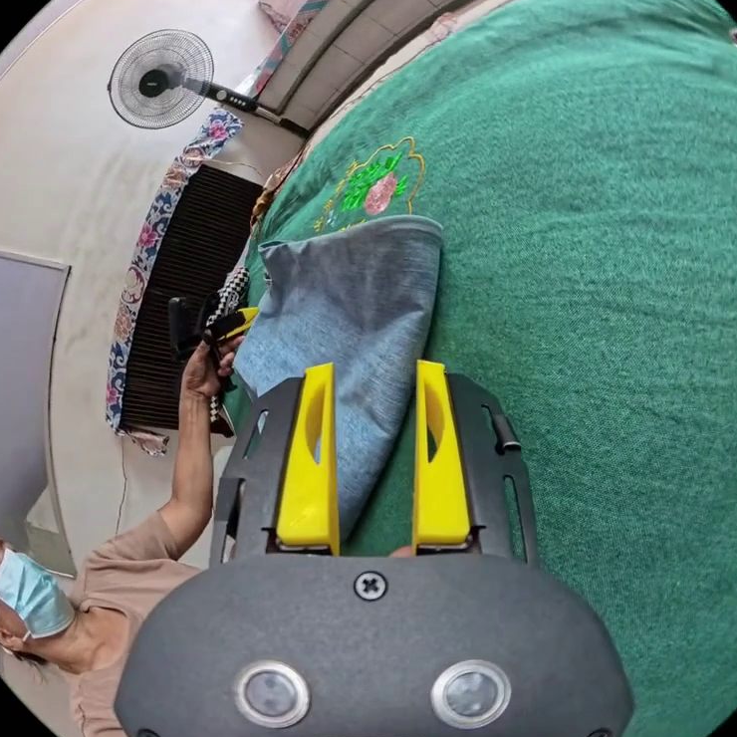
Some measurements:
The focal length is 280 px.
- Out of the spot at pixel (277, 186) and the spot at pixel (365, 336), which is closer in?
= spot at pixel (365, 336)
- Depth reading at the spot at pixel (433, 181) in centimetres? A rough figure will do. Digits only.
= 24
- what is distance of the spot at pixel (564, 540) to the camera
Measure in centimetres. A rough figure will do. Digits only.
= 10
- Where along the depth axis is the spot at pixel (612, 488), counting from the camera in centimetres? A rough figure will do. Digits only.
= 9
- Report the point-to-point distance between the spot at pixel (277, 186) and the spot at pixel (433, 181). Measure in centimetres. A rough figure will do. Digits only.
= 95
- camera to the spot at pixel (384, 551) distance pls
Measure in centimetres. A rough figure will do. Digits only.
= 20
